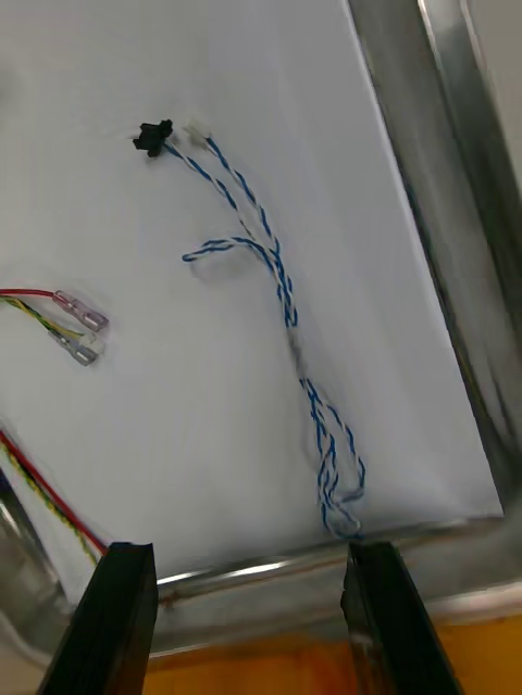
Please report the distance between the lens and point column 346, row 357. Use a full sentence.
Looking through the camera, point column 346, row 357 is about 0.165 m away.
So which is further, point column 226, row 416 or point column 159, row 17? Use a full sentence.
Between point column 226, row 416 and point column 159, row 17, the one lying at greater depth is point column 226, row 416.
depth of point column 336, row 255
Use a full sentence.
The estimated depth of point column 336, row 255 from the camera is 0.155 m.
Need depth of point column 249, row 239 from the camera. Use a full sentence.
Point column 249, row 239 appears at a camera distance of 0.158 m.
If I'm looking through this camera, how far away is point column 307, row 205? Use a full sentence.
Point column 307, row 205 lies at roughly 0.151 m from the camera.
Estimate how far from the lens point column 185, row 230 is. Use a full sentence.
From the lens, point column 185, row 230 is about 0.160 m away.
